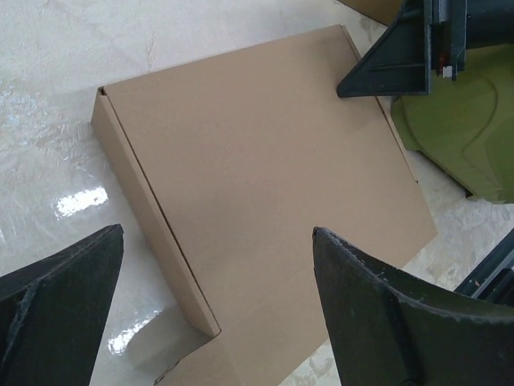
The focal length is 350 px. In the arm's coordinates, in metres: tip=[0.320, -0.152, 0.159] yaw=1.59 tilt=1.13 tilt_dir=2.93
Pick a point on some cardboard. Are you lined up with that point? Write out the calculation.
Cardboard: at (238, 152)
Where the gripper would land if it went straight down: (147, 244)
Error right in the image ≈ 0.056 m
Error up in the image ≈ 0.069 m
Image right, in the arm's axes = (cos(yaw), sin(yaw)) = (cos(1.59), sin(1.59)) = (-0.019, 1.000)
Image up, in the arm's axes = (-sin(yaw), cos(yaw)) = (-1.000, -0.019)
Move = error right * image right + error up * image up = 0.056 * (-0.019, 1.000) + 0.069 * (-1.000, -0.019) = (-0.070, 0.055) m
Target = tip + move = (0.320, -0.152) + (-0.070, 0.055) = (0.250, -0.097) m
Distance to move = sqrt((-0.070)^2 + 0.055^2) = 0.089 m
Lined up (within 0.02 m)? 0.089 >= 0.02, so no
